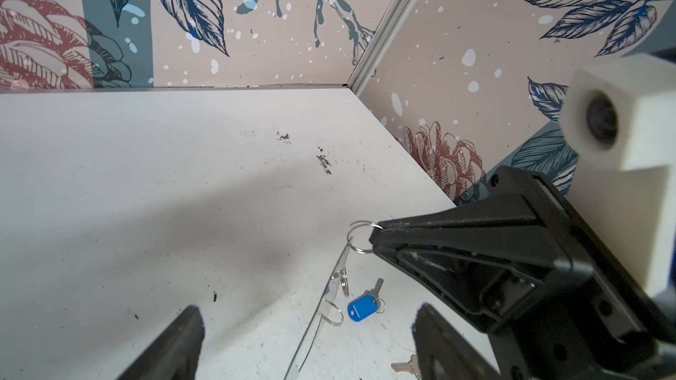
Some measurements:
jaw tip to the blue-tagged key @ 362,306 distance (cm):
30.3
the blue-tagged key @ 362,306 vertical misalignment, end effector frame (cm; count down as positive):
23.4
